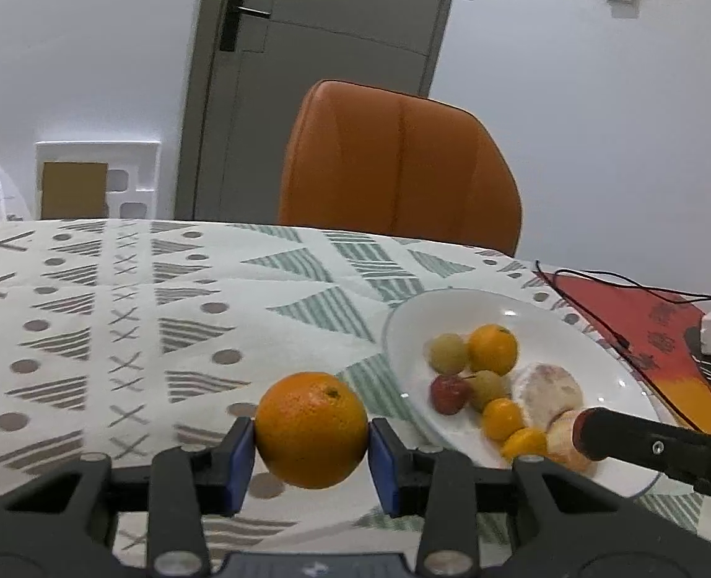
- the orange at column 311, row 430 camera distance: 12.1 centimetres.
- estimated depth of the white plate at column 538, row 337: 34.4 centimetres.
- est. distance the point at column 177, row 20 to the orange at column 311, row 430: 156.3 centimetres.
- estimated 3D distance, the point at column 444, row 253 to the white plate at column 538, row 337: 19.4 centimetres.
- farther object (the point at column 690, row 144 | the point at column 439, row 78): The point at column 439, row 78.
- depth at the point at column 444, row 253: 51.6 centimetres.
- the point at column 524, row 75 distance to camera: 119.0 centimetres.
